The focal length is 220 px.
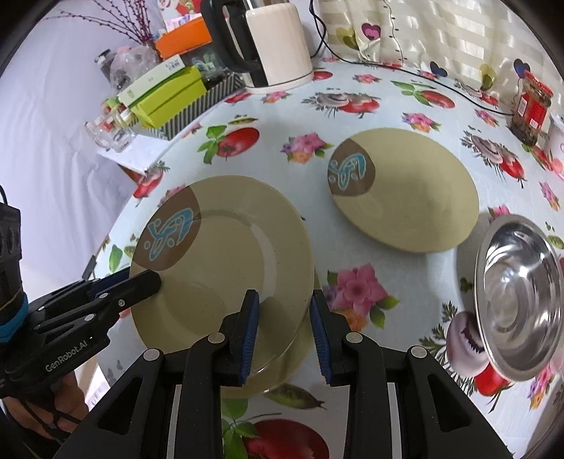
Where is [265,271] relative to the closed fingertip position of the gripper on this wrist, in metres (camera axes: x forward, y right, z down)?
(0.005, -0.011, -0.017)

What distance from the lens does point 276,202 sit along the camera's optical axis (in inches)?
5.56

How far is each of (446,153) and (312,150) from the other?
154 millimetres

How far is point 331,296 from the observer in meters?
0.154

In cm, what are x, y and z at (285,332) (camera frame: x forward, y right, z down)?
(11.3, 0.2, 5.1)

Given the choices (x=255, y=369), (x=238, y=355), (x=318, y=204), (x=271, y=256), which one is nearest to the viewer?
(x=238, y=355)

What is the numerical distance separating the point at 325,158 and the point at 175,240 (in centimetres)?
17.1

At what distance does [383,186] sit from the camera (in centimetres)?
17.7

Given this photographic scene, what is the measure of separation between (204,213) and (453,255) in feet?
0.677

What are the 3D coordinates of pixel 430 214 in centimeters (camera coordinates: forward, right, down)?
(15.3, 12.8, -2.2)

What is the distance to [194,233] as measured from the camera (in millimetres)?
160

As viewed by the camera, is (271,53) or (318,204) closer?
(318,204)

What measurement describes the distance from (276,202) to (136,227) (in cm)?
23.6

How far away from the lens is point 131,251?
24.0 centimetres

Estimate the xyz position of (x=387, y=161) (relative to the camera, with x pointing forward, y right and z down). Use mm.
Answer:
(188, 106, -79)

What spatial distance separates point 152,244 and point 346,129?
249mm

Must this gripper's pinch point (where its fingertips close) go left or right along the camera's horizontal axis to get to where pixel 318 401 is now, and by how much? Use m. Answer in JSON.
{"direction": "right", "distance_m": 0.025}

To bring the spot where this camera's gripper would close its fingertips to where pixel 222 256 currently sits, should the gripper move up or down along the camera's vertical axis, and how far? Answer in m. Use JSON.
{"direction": "up", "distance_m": 0.025}

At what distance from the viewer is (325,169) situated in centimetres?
21.3

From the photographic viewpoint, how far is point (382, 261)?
0.509ft

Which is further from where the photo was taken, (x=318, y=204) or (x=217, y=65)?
(x=217, y=65)

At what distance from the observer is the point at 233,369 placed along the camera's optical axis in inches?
2.55

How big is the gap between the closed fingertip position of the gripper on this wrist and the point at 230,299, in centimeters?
3.6

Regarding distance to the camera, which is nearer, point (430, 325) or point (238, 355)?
point (238, 355)

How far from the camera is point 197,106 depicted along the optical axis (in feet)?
1.191

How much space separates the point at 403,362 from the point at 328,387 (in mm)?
83

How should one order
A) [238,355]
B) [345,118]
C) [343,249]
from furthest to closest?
[345,118]
[343,249]
[238,355]
